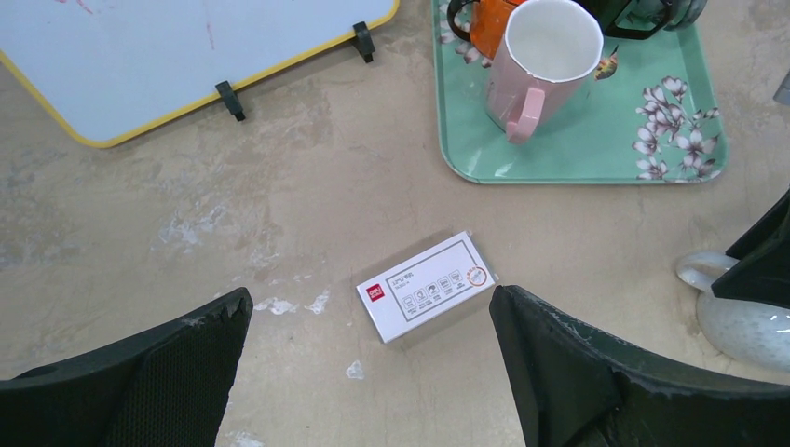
Would a person carrying the small white box near (x=445, y=275) over to the tray near (x=634, y=132) have to move it toward the right or the left side of the photo? -> right
Hey, is the mug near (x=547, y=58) at most 700 millimetres away from the gripper's fingertips if you measure in a straight line? True or false? -> True.
Which way, up or down in the image, would the small white box near (x=445, y=275) have to slide to end up at the mug? -> up
To bring the tray near (x=634, y=132) over to the small white box near (x=445, y=275), does the robot need to move it down or up in the image? -> down
